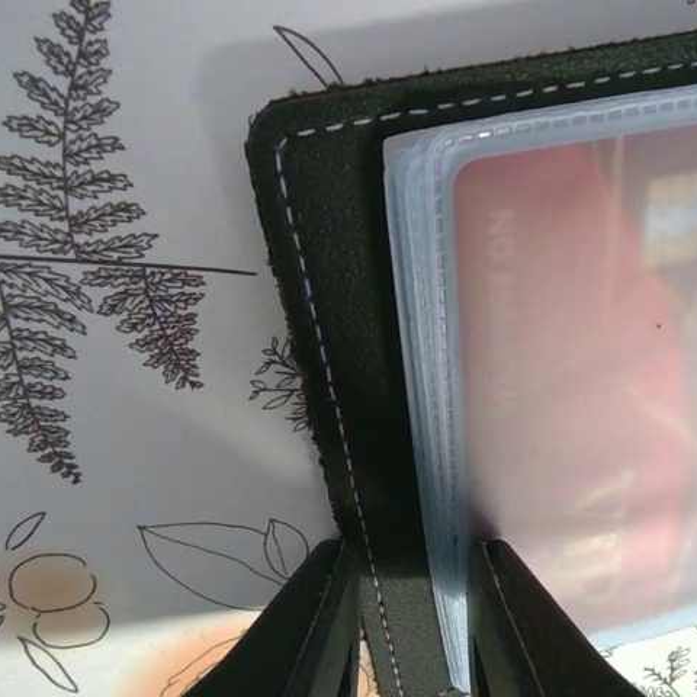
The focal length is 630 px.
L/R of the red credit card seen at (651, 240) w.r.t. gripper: right
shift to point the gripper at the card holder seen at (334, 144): left: 0.4 inches, then up: 2.5 inches
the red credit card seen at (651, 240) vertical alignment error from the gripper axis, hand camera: up: 2.0 inches
